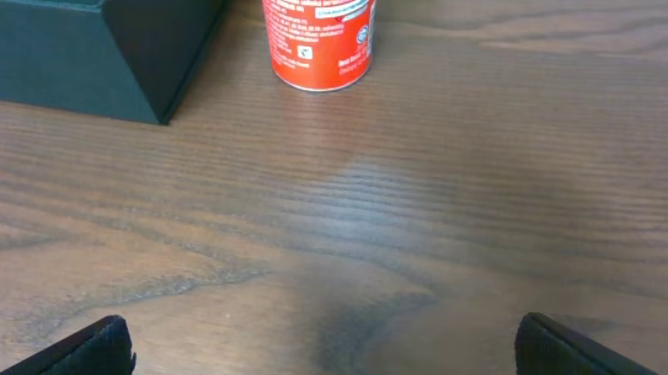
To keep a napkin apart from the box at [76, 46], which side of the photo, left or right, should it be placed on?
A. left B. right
B

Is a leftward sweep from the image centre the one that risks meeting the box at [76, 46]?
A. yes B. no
A

